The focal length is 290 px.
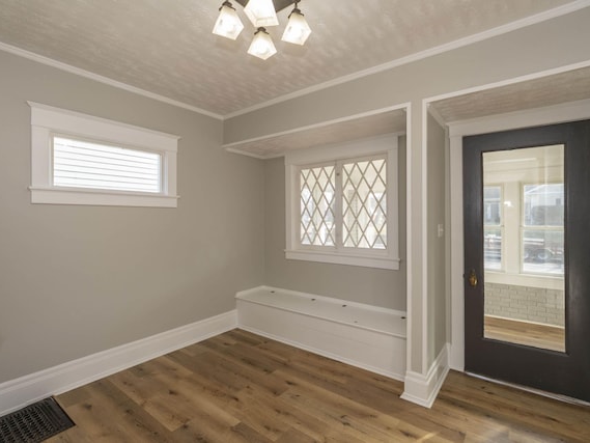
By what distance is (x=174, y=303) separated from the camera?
3.22 m

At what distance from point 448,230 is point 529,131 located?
1.02 meters

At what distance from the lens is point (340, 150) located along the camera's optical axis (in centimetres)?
340

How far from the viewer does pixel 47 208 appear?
2415 millimetres

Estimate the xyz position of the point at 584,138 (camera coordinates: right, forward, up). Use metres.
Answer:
(2.18, 2.12, 0.63)

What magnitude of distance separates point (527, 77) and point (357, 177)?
1.84 meters

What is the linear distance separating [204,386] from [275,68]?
8.87 feet

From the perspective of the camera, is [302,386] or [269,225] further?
[269,225]

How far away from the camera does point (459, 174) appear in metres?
2.63

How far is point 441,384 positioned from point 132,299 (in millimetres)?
2900

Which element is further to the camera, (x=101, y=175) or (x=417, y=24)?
(x=101, y=175)

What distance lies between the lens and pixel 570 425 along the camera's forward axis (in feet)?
6.19

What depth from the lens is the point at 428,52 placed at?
2.10 m

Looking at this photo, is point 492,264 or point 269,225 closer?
point 492,264

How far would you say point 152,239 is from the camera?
3.04 meters

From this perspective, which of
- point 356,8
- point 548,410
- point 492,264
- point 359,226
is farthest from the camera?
point 359,226

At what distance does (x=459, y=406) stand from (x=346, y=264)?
1673 mm

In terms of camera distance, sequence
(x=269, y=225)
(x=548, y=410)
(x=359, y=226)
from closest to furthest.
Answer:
(x=548, y=410) < (x=359, y=226) < (x=269, y=225)

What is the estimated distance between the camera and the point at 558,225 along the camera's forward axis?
2.27 meters

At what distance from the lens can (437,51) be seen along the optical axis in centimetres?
207

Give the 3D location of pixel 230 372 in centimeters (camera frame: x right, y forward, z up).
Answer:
(-58, 271, -138)

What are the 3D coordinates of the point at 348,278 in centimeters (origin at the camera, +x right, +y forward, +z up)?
(64, 342, -67)

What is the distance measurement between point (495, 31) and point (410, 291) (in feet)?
6.07
